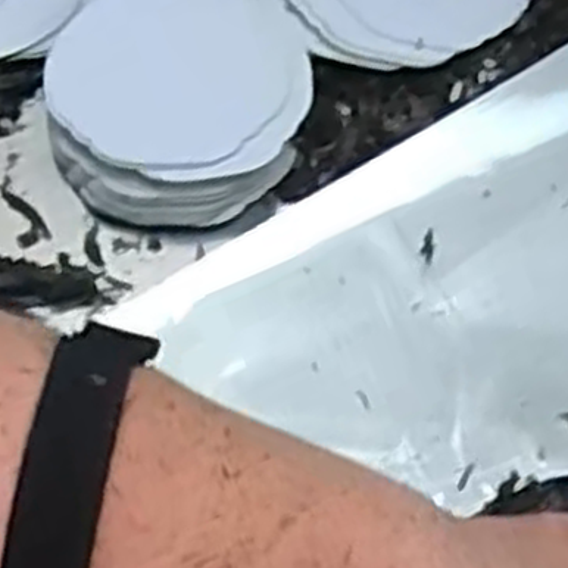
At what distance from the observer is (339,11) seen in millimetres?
667

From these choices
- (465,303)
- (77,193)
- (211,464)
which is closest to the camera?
(211,464)

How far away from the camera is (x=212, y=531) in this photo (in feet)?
0.957

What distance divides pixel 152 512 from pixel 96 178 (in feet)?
1.072

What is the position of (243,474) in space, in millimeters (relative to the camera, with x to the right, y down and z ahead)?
(-11, 50, 300)

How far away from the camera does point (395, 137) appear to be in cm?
62.1

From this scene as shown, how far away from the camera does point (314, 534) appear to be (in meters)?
0.304

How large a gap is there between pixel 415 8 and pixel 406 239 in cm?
17.0

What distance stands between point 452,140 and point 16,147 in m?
0.237

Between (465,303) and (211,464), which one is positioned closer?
(211,464)

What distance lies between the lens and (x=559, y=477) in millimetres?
413

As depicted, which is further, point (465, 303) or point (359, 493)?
point (465, 303)

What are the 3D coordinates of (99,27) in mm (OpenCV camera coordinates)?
(-105, -146, 641)

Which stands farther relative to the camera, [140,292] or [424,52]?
[424,52]

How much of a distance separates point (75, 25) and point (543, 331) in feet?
1.030

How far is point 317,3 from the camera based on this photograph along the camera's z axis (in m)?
0.664

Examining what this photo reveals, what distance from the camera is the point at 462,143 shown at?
0.610 metres

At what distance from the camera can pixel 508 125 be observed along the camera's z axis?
61.6cm

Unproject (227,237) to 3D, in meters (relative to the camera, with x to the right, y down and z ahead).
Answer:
(-0.029, -0.024, 0.584)

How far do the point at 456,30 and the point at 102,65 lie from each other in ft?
0.682

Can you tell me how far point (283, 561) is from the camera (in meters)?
0.298

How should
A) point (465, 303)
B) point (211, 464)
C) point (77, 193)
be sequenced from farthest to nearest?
point (77, 193) → point (465, 303) → point (211, 464)

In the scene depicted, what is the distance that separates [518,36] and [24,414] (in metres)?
0.471
